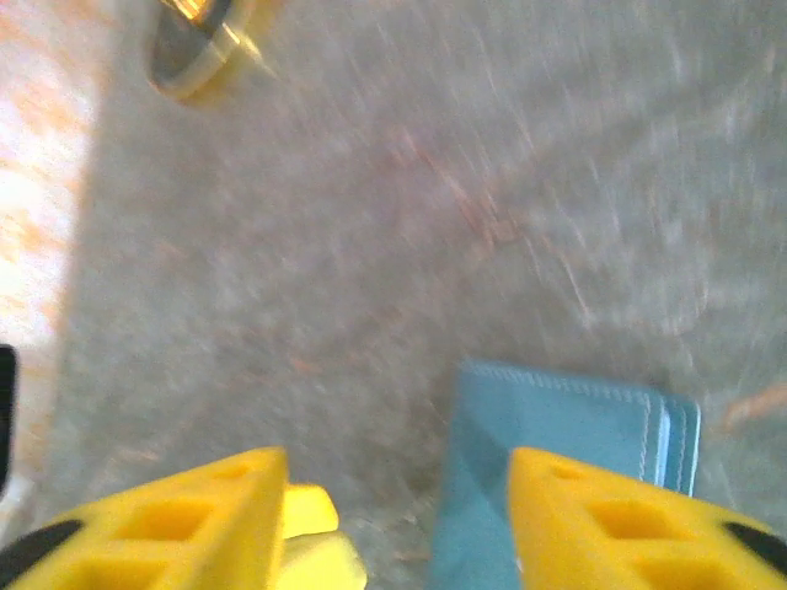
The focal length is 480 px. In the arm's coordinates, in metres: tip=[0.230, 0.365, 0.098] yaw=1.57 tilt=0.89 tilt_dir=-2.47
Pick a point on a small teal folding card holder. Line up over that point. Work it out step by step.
Small teal folding card holder: at (635, 430)
Spot straight below the gripper: (547, 439)
Error right in the image: about 0.026 m
Error up in the image: about 0.004 m
Image right, in the arm's axes = (cos(yaw), sin(yaw)) = (cos(1.57), sin(1.57)) = (0.001, 1.000)
Image up, in the arm's axes = (-sin(yaw), cos(yaw)) = (-1.000, 0.001)
Move = error right * image right + error up * image up = 0.026 * (0.001, 1.000) + 0.004 * (-1.000, 0.001) = (-0.004, 0.026) m
Target = tip + move = (0.230, 0.365) + (-0.004, 0.026) = (0.226, 0.391) m
Distance to move = sqrt((-0.004)^2 + 0.026^2) = 0.026 m
Lined up already (within 0.02 m)? 0.026 >= 0.02, so no
